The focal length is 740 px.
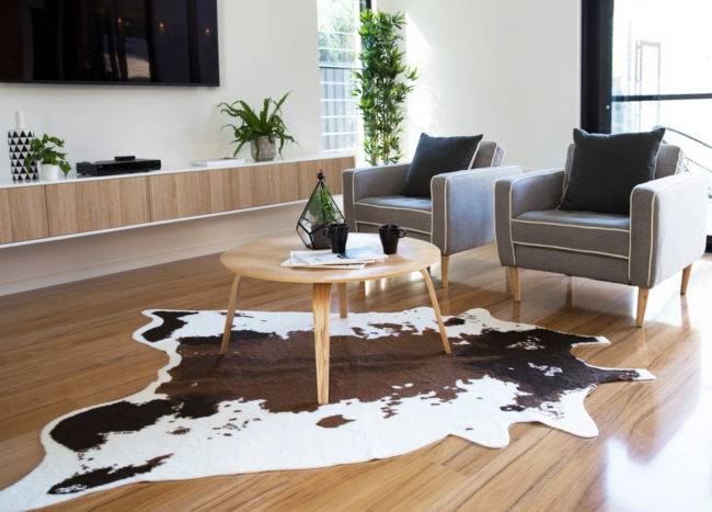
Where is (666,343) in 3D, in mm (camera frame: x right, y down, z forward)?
(1251, 353, 2965)

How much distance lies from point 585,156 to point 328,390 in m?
2.03

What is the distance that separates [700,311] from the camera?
11.1ft

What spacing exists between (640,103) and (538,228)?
2.07m

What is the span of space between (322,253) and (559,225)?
125cm

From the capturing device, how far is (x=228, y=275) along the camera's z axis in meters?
4.42

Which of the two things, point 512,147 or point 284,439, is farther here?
point 512,147

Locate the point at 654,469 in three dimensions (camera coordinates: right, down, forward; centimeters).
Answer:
(79, 57, 195)

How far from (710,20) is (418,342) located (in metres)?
3.20

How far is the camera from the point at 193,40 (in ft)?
16.0

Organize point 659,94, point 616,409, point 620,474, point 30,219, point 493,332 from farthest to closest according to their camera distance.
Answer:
point 659,94 → point 30,219 → point 493,332 → point 616,409 → point 620,474

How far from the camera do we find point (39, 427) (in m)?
2.32

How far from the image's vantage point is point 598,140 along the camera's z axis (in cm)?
372

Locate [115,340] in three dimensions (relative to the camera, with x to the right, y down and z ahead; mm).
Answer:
(-1046, 367, 3201)

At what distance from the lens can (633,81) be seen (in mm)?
5035

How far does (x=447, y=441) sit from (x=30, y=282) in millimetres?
2969

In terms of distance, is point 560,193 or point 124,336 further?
point 560,193

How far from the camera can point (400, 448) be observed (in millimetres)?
2109

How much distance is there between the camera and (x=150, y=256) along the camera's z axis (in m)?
4.80

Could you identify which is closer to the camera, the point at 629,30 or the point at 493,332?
the point at 493,332

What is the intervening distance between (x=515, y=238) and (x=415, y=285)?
0.65 metres

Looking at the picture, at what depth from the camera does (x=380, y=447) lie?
6.93ft

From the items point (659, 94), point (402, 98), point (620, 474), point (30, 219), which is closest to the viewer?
point (620, 474)
